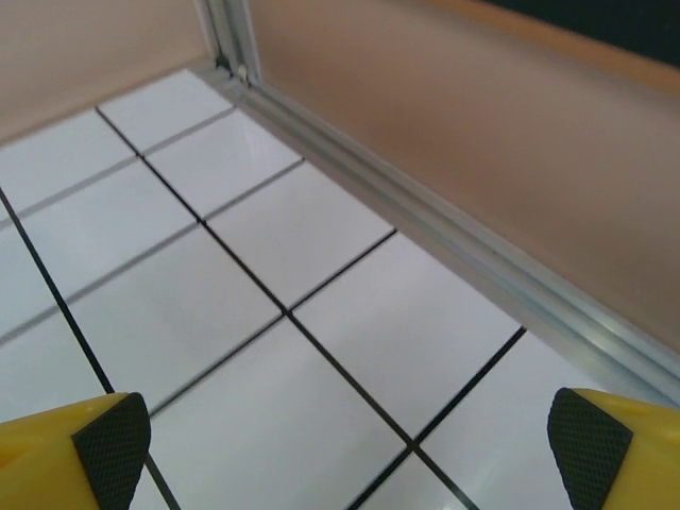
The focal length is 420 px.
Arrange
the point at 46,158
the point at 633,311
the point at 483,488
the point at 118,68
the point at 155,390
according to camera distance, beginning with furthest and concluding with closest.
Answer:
1. the point at 118,68
2. the point at 46,158
3. the point at 633,311
4. the point at 155,390
5. the point at 483,488

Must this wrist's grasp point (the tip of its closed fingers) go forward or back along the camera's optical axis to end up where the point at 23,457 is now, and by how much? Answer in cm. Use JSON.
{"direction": "back", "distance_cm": 2.8}

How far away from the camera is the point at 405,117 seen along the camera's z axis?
330 mm

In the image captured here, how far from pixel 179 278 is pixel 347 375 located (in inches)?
4.96

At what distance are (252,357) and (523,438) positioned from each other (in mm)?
145

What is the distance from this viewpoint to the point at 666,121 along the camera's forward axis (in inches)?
7.94

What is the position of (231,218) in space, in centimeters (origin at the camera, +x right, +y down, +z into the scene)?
(-7.7, -2.9, 29.8)

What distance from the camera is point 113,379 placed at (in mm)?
229

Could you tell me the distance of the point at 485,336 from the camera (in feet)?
0.773

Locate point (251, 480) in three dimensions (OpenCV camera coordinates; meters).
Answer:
(-0.041, 0.104, 0.196)

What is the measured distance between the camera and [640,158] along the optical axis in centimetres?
21.8

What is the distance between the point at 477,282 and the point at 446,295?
0.023 metres

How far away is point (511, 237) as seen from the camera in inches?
11.68

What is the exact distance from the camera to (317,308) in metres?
0.251

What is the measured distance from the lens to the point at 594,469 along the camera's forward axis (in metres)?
0.078

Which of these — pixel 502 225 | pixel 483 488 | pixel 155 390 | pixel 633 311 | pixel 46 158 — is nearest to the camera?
pixel 483 488

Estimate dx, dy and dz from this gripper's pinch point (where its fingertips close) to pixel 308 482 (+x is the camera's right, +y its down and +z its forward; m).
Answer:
(-0.016, 0.069, 0.101)

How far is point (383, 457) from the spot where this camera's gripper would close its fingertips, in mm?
124

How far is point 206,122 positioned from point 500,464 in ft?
1.112

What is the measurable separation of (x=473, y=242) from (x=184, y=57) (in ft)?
1.219

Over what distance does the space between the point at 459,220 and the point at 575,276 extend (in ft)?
0.274

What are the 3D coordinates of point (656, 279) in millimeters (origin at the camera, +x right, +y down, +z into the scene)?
(182, 12, 238)

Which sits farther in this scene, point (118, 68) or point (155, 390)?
point (118, 68)

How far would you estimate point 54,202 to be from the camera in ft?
1.038

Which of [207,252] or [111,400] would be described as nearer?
[111,400]

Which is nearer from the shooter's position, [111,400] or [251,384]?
[111,400]

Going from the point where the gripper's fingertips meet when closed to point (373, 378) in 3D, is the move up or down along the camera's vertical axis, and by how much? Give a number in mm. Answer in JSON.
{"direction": "down", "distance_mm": 29}
